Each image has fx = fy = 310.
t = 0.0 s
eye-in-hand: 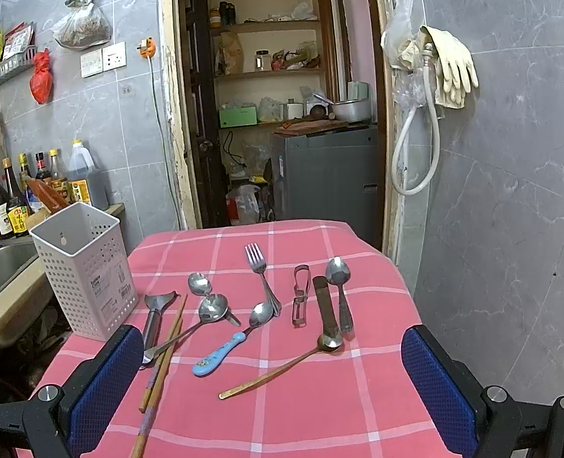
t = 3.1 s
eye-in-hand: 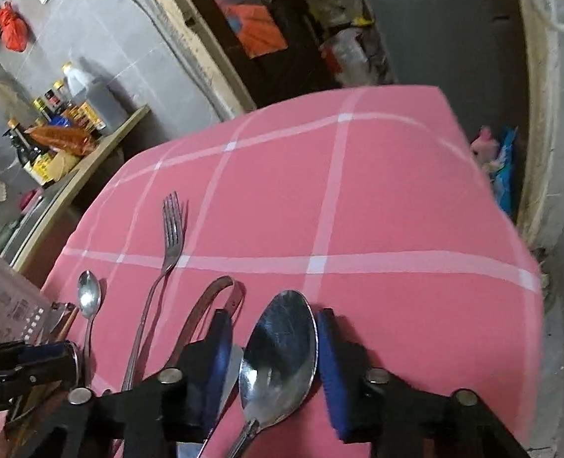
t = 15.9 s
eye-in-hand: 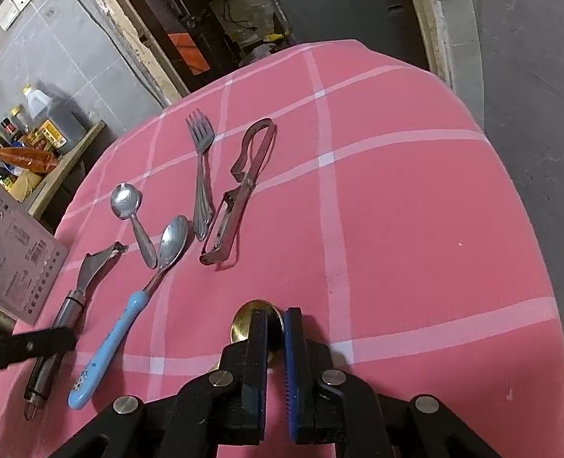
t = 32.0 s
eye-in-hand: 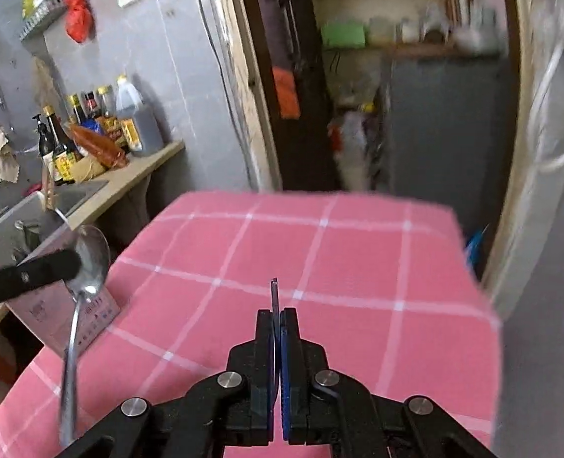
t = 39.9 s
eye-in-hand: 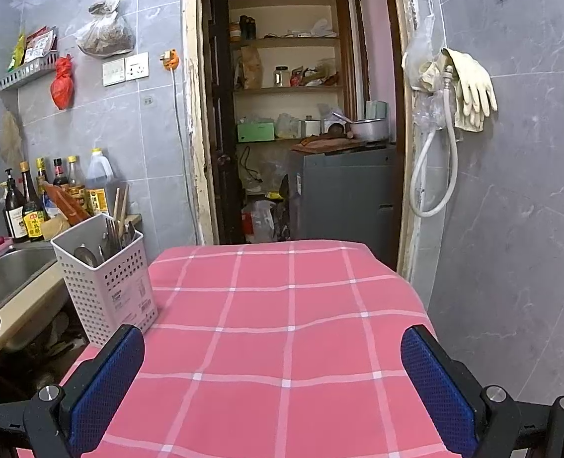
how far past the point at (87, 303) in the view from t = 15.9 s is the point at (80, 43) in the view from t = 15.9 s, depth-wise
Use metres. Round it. 0.36
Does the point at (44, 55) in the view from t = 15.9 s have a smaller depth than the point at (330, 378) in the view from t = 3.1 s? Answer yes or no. no
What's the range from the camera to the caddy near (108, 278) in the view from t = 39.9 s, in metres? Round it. 0.33
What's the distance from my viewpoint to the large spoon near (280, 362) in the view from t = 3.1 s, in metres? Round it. 0.11
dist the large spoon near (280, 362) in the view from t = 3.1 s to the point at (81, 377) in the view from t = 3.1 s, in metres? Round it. 0.18
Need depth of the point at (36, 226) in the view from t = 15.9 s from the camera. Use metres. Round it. 0.26
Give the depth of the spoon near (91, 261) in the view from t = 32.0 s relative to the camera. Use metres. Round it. 0.16
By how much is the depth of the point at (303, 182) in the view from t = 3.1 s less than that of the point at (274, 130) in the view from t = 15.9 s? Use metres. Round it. 0.05
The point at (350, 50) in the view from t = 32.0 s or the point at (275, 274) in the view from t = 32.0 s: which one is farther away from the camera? point at (350, 50) in the view from t = 32.0 s
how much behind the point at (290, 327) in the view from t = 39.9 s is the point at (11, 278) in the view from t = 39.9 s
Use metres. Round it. 0.29
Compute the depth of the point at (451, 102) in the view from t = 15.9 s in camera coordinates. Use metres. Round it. 0.17
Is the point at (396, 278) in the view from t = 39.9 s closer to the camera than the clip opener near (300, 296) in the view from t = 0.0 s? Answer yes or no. no
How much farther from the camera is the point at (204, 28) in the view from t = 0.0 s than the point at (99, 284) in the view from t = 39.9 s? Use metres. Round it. 1.17
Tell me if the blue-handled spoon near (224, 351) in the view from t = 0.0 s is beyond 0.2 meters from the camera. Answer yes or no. yes
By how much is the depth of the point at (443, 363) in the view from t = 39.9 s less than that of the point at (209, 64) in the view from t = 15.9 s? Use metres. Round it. 1.24
